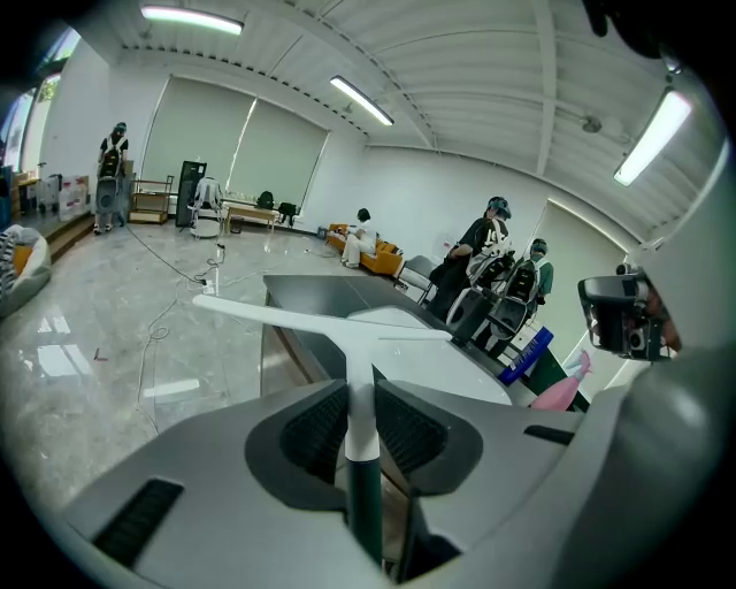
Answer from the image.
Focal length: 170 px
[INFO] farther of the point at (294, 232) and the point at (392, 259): the point at (294, 232)
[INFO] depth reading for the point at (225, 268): 1.67 m
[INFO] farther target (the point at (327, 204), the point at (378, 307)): the point at (327, 204)
